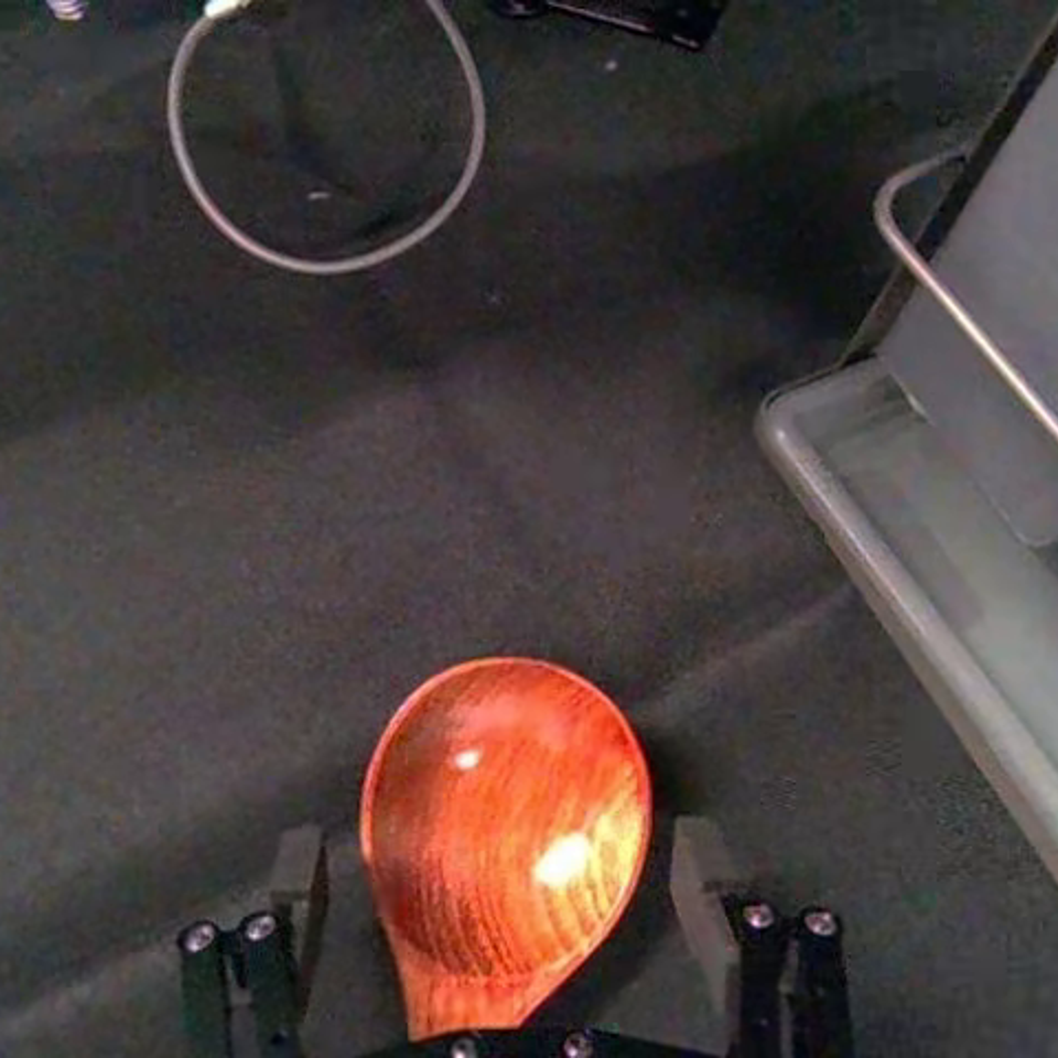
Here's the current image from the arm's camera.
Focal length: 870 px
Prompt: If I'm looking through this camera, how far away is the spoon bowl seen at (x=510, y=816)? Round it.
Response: The camera is 19 cm from the spoon bowl seen at (x=510, y=816).

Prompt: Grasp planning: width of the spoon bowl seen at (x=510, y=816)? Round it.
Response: Something like 6 cm.

